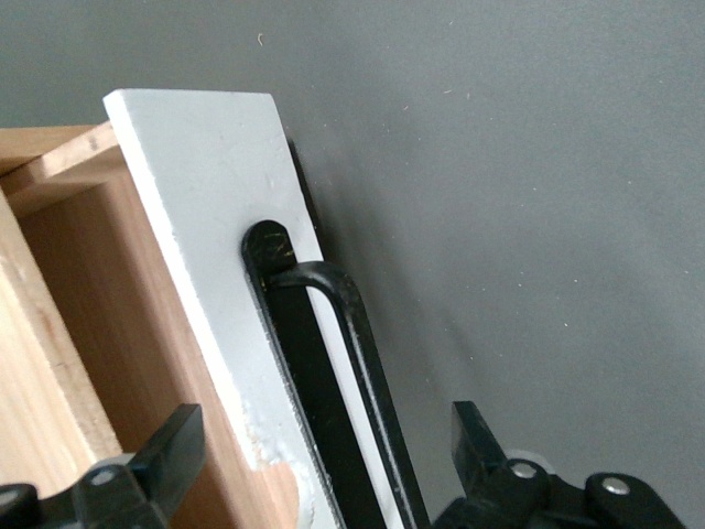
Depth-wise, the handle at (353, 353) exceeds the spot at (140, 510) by 71 millimetres.
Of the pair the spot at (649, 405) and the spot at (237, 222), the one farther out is the spot at (649, 405).
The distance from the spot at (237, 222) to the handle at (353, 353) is 69 millimetres.
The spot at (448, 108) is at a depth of 275 millimetres.
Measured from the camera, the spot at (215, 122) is 166 millimetres away.
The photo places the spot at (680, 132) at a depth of 228 millimetres.
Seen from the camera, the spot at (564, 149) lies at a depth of 254 millimetres.
